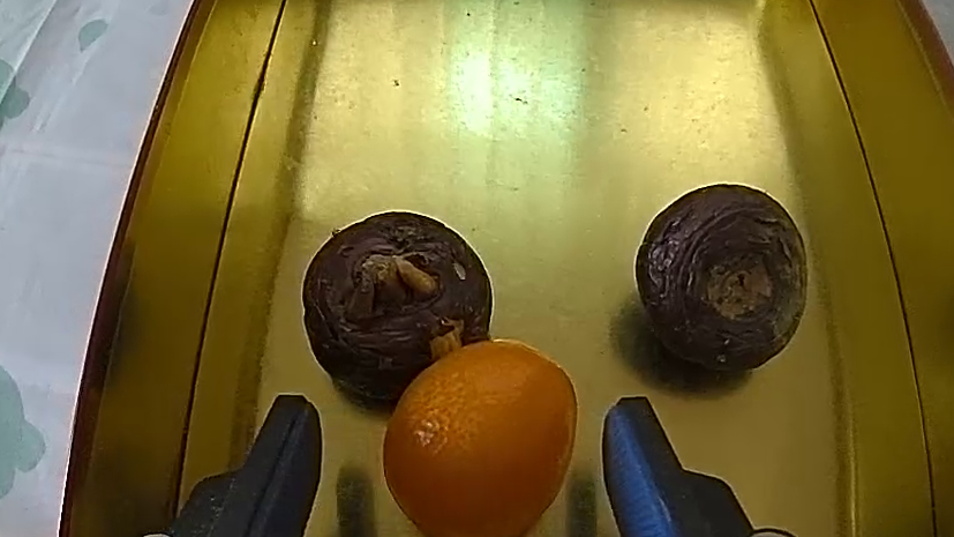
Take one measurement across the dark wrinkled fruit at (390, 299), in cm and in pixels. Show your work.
Actual span ≈ 3.9 cm
Edge pixels: (313, 352), (468, 246)
Span in the image = √((468 − 313)² + (352 − 246)²) = 188 px
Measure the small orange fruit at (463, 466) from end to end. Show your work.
Actual span ≈ 3.9 cm
Edge pixels: (418, 527), (545, 357)
Span in the image = √((545 − 418)² + (527 − 357)²) = 212 px
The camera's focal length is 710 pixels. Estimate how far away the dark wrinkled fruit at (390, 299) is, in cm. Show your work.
Depth = focal length × actual span ÷ span in the image = 710 × 3.9 ÷ 188 = 14.7 cm
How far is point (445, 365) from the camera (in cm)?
12.8
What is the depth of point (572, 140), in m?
0.19
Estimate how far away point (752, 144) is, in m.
0.19
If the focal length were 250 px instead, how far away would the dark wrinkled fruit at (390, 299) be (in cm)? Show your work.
Depth = focal length × actual span ÷ span in the image = 250 × 3.9 ÷ 188 = 5.2 cm
